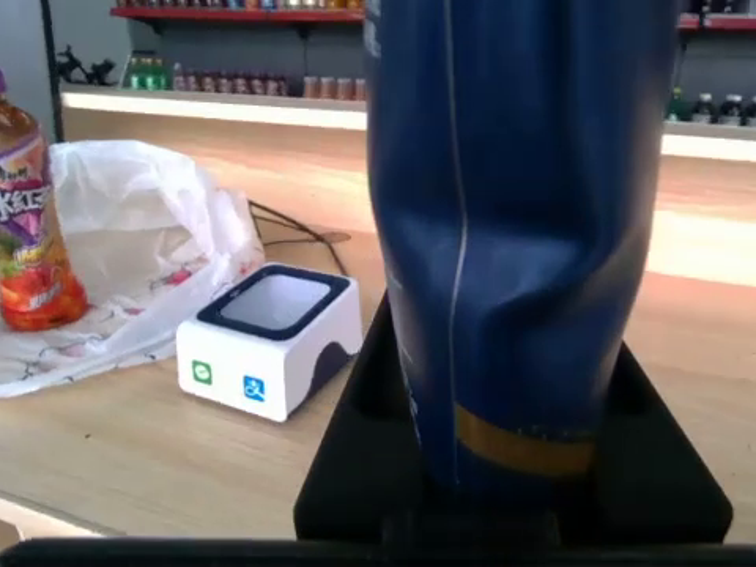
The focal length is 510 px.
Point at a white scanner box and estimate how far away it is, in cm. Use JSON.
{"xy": [266, 344], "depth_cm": 34.2}
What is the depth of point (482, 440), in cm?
6.2
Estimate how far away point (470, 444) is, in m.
0.063
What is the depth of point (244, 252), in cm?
52.5
